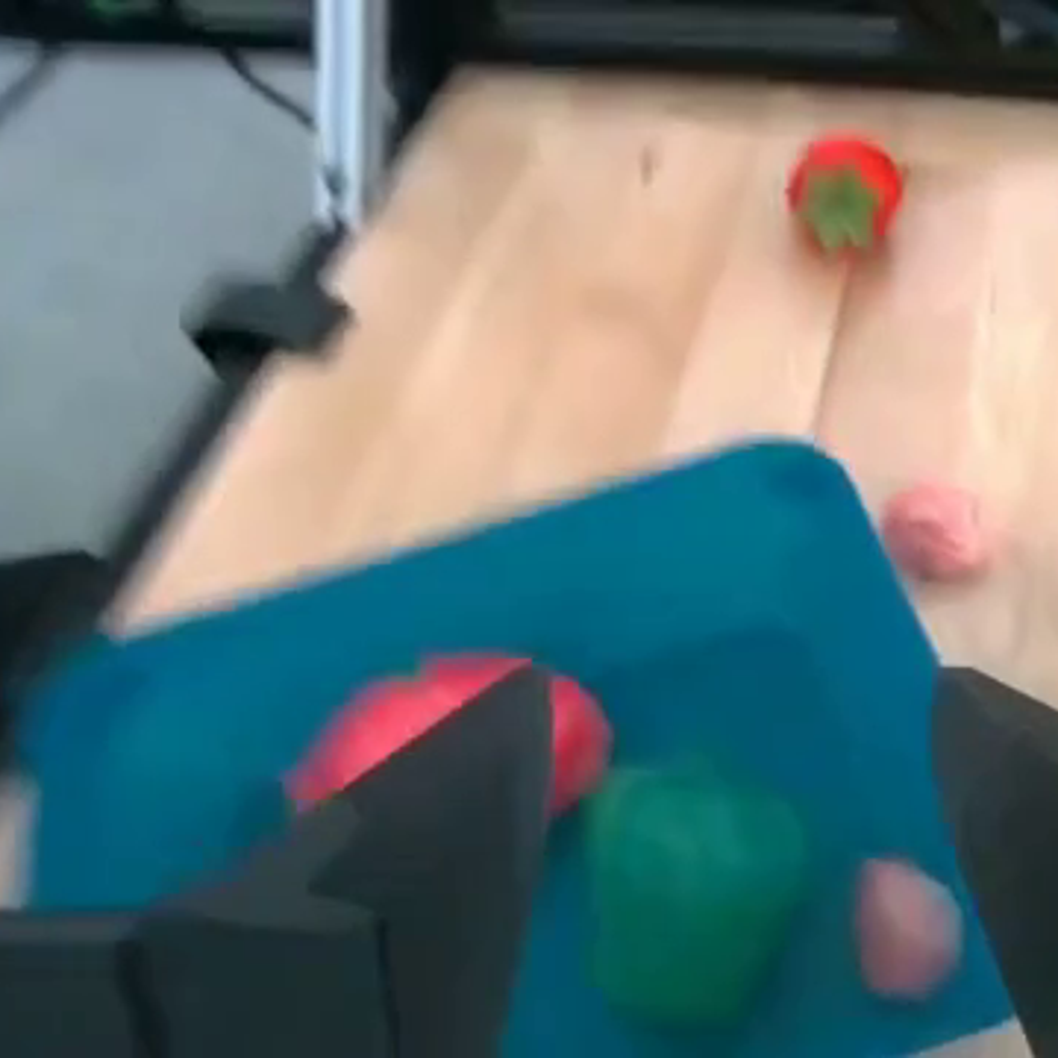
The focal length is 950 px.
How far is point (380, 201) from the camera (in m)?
0.39
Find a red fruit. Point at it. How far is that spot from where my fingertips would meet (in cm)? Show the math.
Where the fingertips would meet: pixel (762, 697), depth ~ 10.9 cm
Red fruit: pixel (844, 174), depth ~ 32.1 cm
Ahead = object depth - fingertip depth = 32.1 - 10.9 = 21.2 cm
Right of the fingertips ~ 4.9 cm
Down from the fingertips ~ -14.0 cm
Distance = sqrt(ahead**2 + right**2 + down**2) = sqrt(21.2**2 + 4.9**2 + (-14.0)**2) = 25.9 cm
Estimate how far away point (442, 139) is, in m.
0.41
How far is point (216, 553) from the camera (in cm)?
30.5
